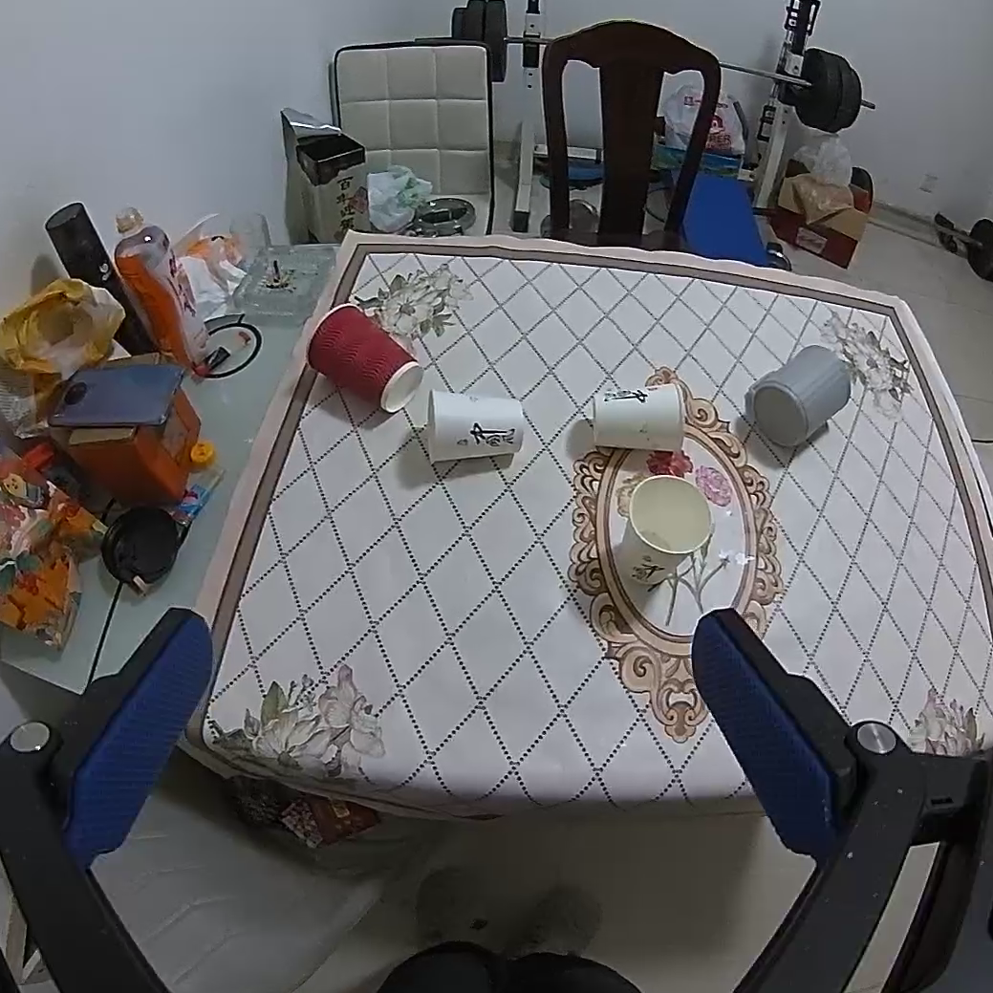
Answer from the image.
Question: If the image were flipped horizontally, which would be further left, the bottle at [143, 256] or the red ribbed cup?
Answer: the red ribbed cup

Question: Suppose something hits the red ribbed cup on the side next to the bottle at [143, 256]. Does the red ribbed cup move left or right in the image?
Answer: right

